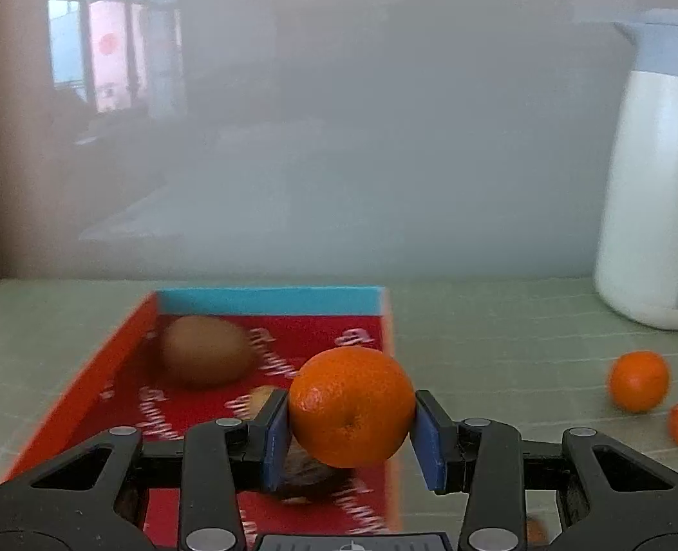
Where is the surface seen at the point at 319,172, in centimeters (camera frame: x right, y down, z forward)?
(-2.0, -10.0, 46.3)

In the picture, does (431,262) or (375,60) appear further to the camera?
(431,262)

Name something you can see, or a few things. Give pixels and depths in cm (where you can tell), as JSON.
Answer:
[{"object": "small tan fruit", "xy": [263, 400]}, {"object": "brown kiwi-like fruit", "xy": [205, 353], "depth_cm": 29.4}, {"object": "red box", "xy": [96, 376], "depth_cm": 24.9}]

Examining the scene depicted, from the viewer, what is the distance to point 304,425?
0.126m

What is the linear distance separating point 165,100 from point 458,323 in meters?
0.359

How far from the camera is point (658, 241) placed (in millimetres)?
320

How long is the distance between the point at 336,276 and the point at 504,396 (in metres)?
0.247

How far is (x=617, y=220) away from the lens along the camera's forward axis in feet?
1.158

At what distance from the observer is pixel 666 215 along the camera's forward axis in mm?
310

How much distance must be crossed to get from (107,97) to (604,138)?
515 millimetres

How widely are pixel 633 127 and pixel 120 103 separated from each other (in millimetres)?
493

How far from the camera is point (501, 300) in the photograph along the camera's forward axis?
412 mm

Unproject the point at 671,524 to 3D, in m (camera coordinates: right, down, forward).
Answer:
(0.051, 0.038, 0.054)

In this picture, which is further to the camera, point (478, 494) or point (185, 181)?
point (185, 181)

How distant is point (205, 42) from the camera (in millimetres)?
426

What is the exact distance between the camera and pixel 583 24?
36.7cm

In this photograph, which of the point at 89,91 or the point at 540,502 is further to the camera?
the point at 89,91

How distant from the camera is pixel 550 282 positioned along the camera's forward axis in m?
0.437
